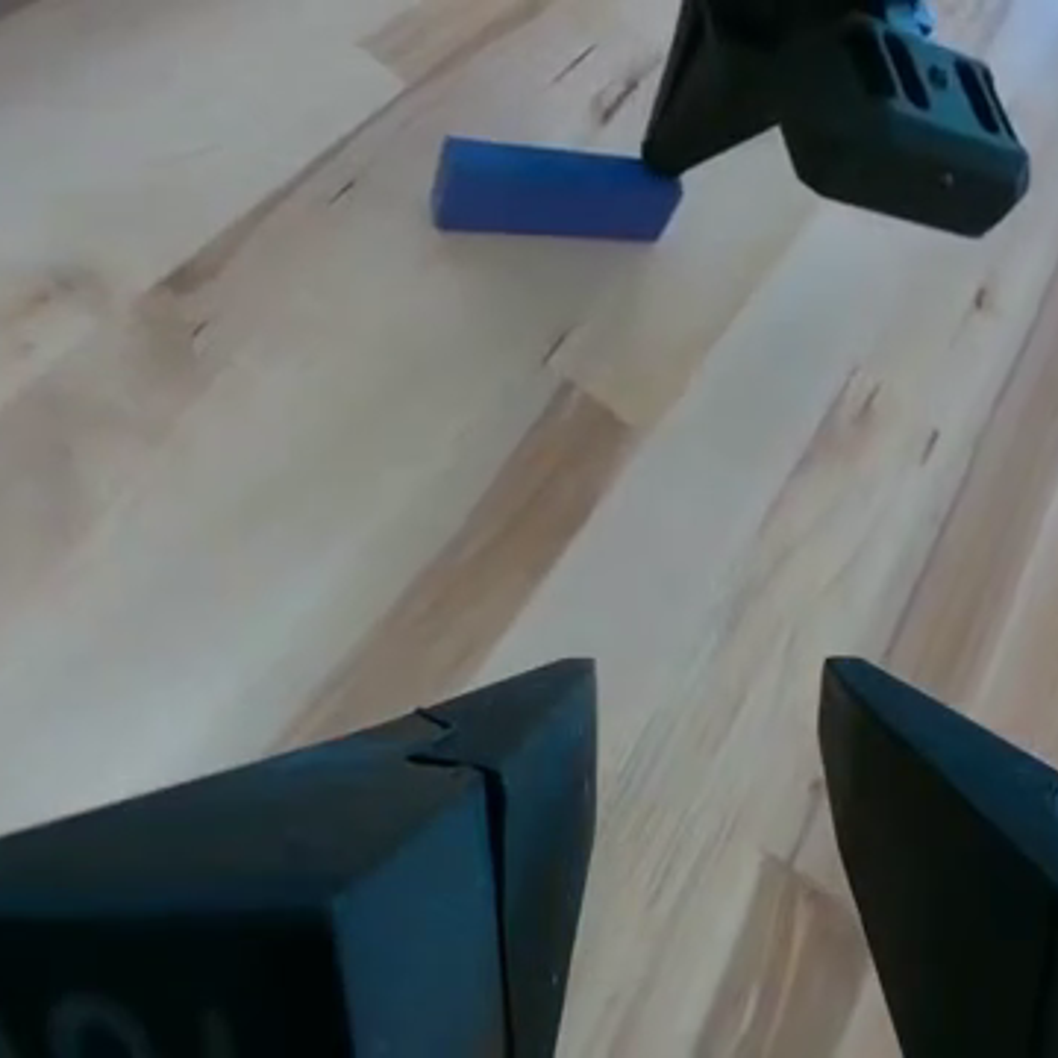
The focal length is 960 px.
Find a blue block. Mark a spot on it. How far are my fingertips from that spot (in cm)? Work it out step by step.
Where the fingertips would meet: pixel (712, 706), depth: about 11.0 cm
Blue block: pixel (512, 189), depth: about 28.8 cm
Ahead = object depth - fingertip depth = 28.8 - 11.0 = 17.8 cm
Right of the fingertips: about -4.4 cm
Down from the fingertips: about -12.5 cm
Distance = sqrt(ahead^2 + right^2 + down^2) = sqrt(17.8^2 + (-4.4)^2 + (-12.5)^2) = 22.2 cm
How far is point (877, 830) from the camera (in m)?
0.087
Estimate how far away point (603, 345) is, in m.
0.299
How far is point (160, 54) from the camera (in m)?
0.284
